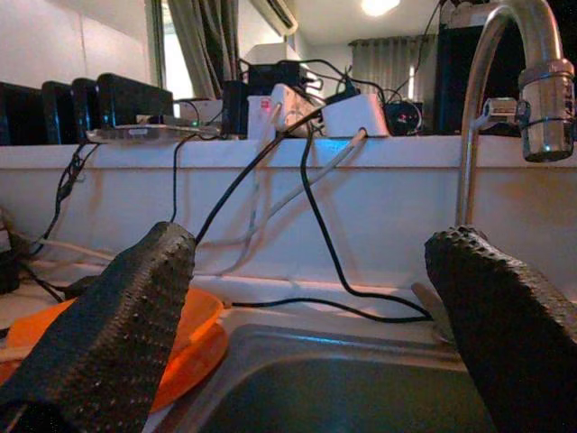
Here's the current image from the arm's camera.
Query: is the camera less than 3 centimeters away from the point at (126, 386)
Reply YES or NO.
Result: NO
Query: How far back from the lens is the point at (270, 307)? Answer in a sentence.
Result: Its depth is about 51.2 centimeters.
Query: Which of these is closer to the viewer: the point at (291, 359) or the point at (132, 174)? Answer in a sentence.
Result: The point at (291, 359) is closest.
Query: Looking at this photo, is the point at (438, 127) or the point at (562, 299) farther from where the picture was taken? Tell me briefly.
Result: The point at (438, 127).
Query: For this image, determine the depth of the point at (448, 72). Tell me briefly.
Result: Approximately 48.9 centimeters.
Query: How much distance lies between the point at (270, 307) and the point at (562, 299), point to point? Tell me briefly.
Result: 46.7 centimeters or so.
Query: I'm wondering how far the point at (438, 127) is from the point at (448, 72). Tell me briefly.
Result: Estimated: 7.4 centimeters.
